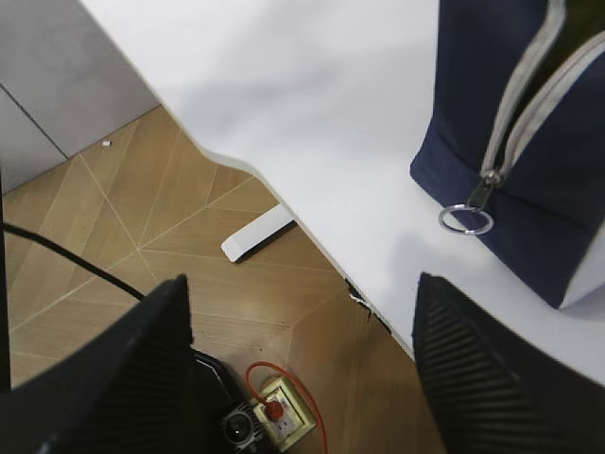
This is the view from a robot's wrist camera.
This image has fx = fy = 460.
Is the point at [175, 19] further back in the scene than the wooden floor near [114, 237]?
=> No.
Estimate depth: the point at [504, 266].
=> 12.6 inches from the camera.
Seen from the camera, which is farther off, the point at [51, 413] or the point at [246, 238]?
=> The point at [246, 238] sits farther back.
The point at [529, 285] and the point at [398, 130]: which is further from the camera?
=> That would be the point at [398, 130].
